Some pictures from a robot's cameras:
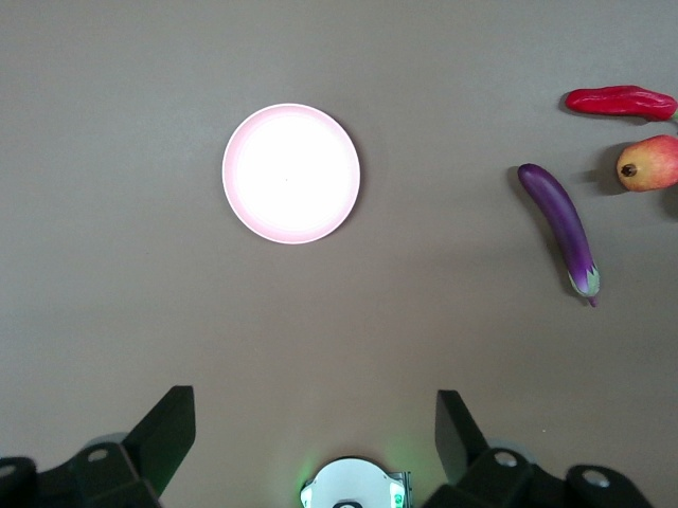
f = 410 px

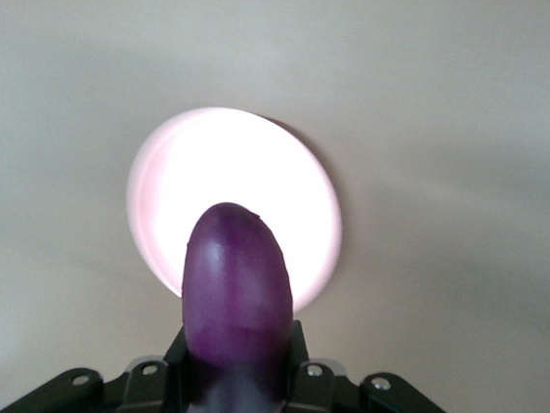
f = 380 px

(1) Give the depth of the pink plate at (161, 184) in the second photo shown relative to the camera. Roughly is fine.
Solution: Roughly 0.36m from the viewpoint.
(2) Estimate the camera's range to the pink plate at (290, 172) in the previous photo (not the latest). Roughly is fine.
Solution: Somewhere near 0.60m.
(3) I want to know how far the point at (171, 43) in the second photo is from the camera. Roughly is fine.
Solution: The point at (171, 43) in the second photo sits about 0.34m away.
